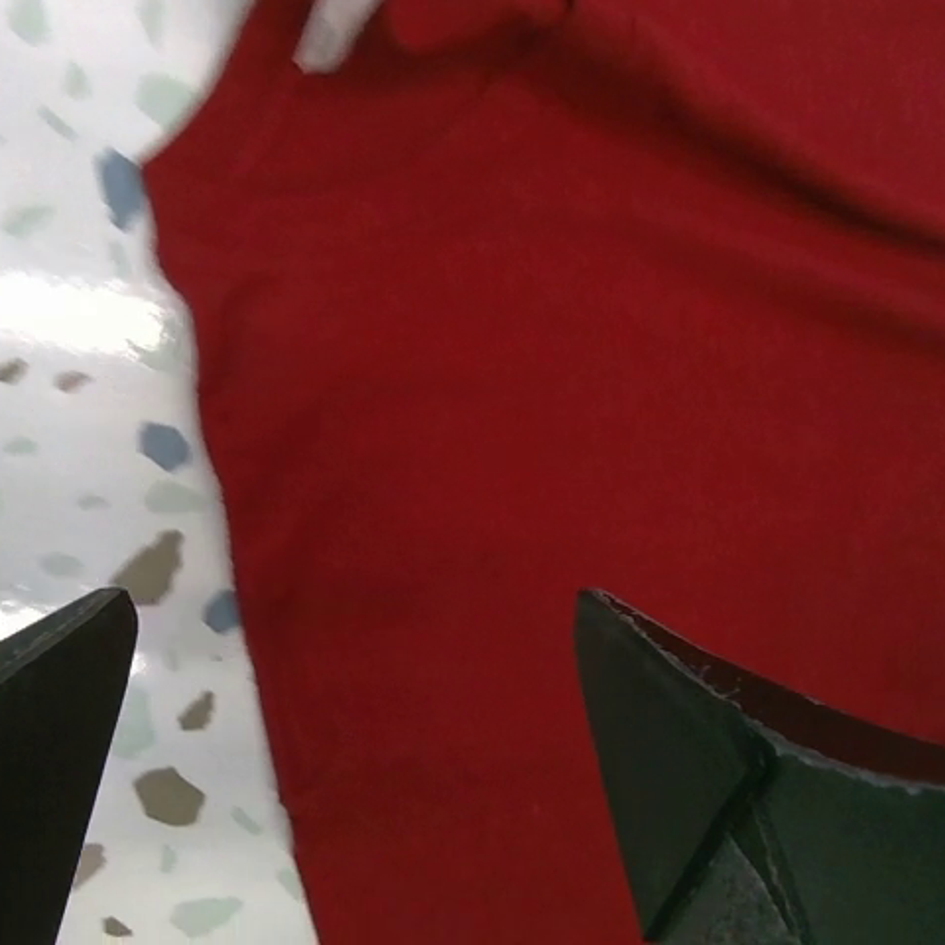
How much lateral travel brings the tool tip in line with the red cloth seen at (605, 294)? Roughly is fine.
3 inches right

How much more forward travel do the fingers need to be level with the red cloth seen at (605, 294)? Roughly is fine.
5 inches

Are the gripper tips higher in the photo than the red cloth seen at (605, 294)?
no

